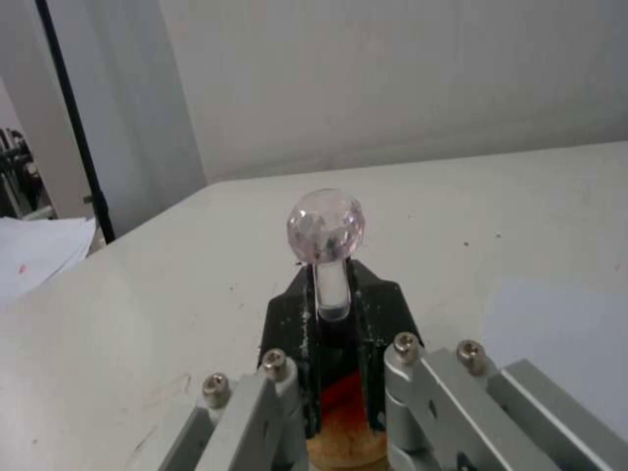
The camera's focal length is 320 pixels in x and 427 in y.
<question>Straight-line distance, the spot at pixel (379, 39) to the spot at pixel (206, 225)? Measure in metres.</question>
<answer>0.269 m.</answer>
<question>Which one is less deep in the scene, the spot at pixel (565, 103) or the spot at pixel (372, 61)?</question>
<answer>The spot at pixel (565, 103).</answer>
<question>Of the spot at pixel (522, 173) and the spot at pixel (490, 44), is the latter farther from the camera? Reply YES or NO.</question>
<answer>YES.</answer>
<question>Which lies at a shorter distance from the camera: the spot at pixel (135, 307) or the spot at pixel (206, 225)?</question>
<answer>The spot at pixel (135, 307).</answer>
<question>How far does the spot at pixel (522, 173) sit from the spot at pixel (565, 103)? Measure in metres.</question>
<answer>0.112 m.</answer>
